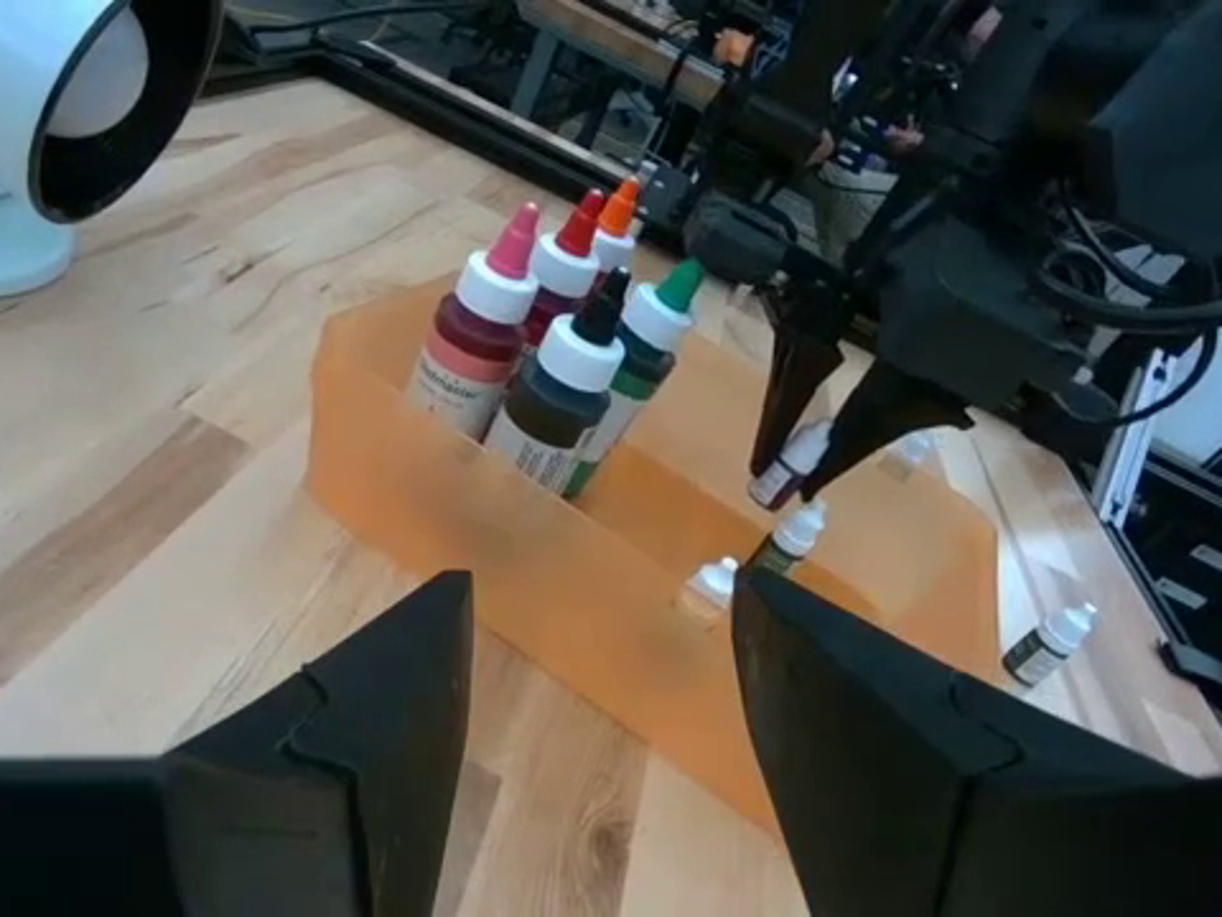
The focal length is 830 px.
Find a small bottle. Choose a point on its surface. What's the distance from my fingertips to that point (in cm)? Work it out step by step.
Where the fingertips would meet: at (612, 610), depth: about 11.0 cm
Small bottle: at (1052, 640), depth: about 40.4 cm
Ahead = object depth - fingertip depth = 40.4 - 11.0 = 29.4 cm
Right of the fingertips: about 24.5 cm
Down from the fingertips: about 6.7 cm
Total distance = sqrt(ahead^2 + right^2 + down^2) = sqrt(29.4^2 + 24.5^2 + 6.7^2) = 38.9 cm
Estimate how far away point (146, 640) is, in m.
0.250
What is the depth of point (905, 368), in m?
0.286
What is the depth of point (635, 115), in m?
3.036
